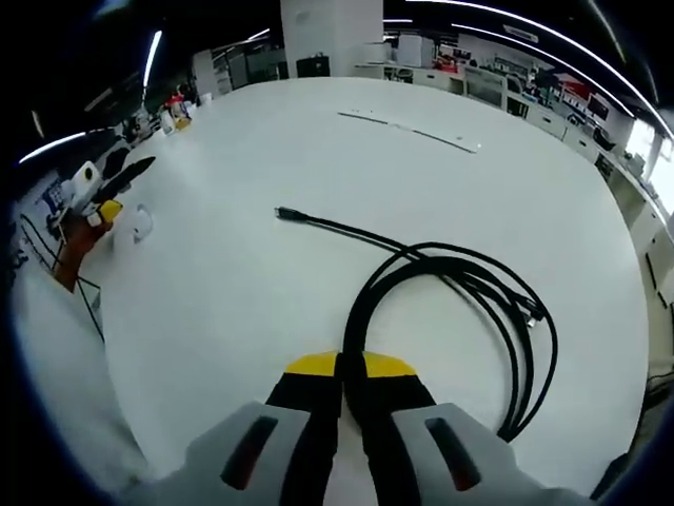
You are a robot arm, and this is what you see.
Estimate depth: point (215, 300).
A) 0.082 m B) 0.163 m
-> B) 0.163 m
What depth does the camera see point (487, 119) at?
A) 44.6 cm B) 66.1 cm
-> A) 44.6 cm
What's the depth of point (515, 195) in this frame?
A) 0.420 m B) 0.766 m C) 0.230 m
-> C) 0.230 m
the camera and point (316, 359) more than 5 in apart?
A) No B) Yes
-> A) No
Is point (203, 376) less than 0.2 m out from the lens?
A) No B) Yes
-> B) Yes
